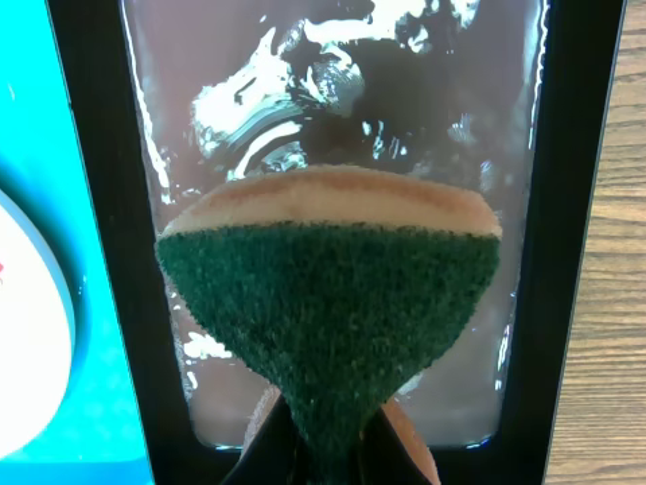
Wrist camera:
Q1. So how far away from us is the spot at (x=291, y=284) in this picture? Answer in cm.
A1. Close to 6.5 centimetres.

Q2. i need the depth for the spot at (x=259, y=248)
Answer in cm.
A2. 6.5 centimetres from the camera.

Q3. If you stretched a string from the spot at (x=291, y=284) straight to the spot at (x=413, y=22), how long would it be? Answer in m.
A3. About 0.150 metres, straight-line.

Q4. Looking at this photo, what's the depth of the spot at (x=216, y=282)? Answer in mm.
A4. Close to 69 millimetres.

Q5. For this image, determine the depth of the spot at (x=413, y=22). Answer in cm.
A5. Estimated at 17.4 centimetres.

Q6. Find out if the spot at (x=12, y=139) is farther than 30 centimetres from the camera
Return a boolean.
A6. false

